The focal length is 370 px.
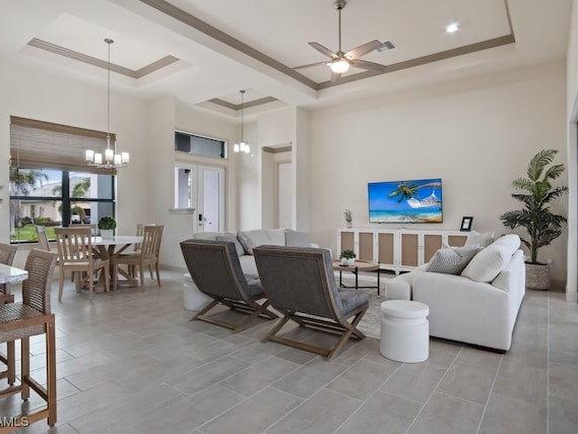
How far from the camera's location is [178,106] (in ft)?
25.3

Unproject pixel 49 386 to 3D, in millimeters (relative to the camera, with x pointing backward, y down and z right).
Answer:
(-1940, 897, -1269)

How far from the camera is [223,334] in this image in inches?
136

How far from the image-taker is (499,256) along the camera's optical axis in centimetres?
306

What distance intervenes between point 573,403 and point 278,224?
7.33 m

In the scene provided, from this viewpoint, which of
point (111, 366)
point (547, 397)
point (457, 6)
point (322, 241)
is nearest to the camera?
point (547, 397)

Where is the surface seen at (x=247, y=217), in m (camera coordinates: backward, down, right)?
(-9.09, 0.00, -1.03)

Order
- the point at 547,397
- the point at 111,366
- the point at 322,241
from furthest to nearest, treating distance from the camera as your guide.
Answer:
the point at 322,241
the point at 111,366
the point at 547,397

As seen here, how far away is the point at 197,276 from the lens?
12.3 ft

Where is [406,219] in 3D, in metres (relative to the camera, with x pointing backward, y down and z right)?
(-6.79, 0.04, 2.15)

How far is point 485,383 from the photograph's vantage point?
2.50 m

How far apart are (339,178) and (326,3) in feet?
12.4

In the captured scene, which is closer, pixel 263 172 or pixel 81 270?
pixel 81 270

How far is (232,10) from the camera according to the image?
4564 millimetres

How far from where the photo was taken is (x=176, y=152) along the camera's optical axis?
791 centimetres

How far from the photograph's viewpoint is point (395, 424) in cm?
202

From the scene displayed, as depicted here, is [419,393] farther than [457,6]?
No

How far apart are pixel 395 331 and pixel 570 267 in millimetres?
3230

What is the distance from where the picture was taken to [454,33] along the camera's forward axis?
5279 mm

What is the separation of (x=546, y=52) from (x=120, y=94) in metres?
7.04

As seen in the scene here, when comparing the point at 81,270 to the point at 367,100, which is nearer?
the point at 81,270

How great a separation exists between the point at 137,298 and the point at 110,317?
35.3 inches

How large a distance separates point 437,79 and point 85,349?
6.34 m
